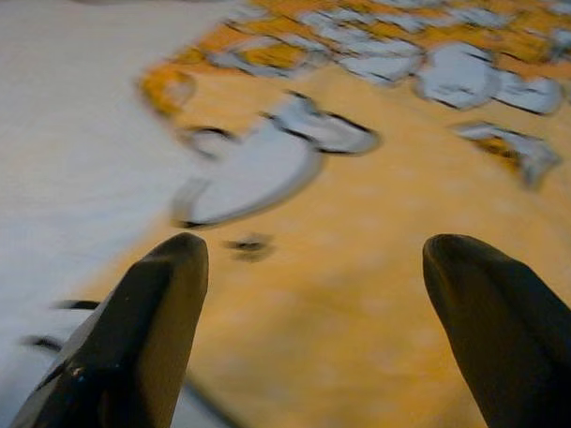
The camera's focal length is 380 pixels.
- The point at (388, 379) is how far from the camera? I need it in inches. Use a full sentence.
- From where the picture was taken, the point at (388, 379) is about 7.6 inches away.
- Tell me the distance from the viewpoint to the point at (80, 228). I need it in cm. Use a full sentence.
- The point at (80, 228) is at a depth of 29.8 centimetres.
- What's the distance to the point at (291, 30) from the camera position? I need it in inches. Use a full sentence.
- The z-distance from the camera to the point at (291, 30) is 28.2 inches.
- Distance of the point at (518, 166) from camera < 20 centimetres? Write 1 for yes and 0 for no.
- 0
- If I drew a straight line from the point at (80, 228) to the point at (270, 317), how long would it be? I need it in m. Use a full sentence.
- The direct distance between the point at (80, 228) and the point at (270, 317) works out to 0.179 metres.
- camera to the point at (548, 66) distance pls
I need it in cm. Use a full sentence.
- The distance from the camera to the point at (548, 66) is 53.8 centimetres.
